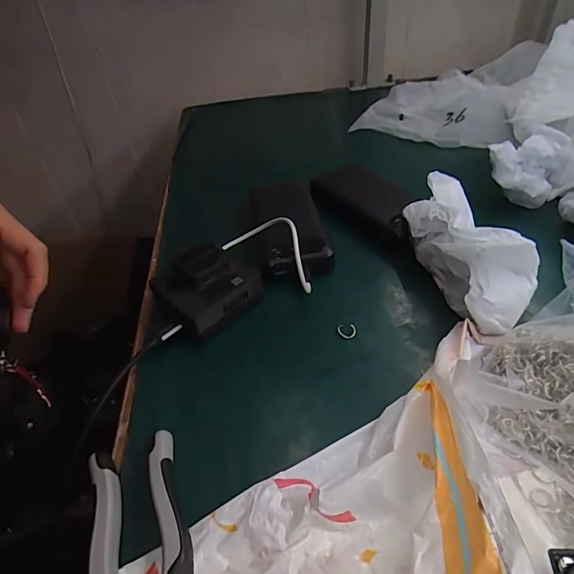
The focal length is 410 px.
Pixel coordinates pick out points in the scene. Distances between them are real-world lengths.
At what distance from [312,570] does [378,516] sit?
4.8 cm

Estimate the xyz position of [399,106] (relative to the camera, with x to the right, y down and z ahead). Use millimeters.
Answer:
(178, -283, 647)

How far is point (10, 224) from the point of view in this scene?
0.295 metres

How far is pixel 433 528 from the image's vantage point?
21.2 centimetres

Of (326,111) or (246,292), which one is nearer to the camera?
(246,292)

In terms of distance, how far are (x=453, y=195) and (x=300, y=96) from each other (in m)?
0.543

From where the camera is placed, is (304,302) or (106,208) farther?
(106,208)

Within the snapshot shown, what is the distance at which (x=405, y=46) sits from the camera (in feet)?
2.629

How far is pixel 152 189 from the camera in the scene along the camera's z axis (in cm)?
97.6

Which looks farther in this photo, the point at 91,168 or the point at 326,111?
the point at 91,168

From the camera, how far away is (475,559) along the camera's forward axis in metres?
0.183

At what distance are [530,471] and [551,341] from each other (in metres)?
0.092

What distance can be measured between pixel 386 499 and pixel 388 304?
0.172m

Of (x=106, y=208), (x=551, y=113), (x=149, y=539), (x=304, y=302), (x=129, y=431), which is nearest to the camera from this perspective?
(x=149, y=539)

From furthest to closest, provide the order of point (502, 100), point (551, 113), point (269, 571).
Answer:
point (502, 100) → point (551, 113) → point (269, 571)

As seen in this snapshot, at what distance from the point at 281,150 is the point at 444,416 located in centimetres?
66.8

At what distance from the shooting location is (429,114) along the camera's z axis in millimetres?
611

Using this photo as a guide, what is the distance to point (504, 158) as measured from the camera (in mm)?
429

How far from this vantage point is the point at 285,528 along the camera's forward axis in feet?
0.786

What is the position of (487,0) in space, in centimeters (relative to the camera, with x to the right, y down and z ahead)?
(43.1, -61.5, 88.4)

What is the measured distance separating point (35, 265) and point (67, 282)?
65.9 cm

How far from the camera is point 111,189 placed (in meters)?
0.983

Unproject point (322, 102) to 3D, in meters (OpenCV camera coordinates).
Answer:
(0.070, -0.360, 0.805)
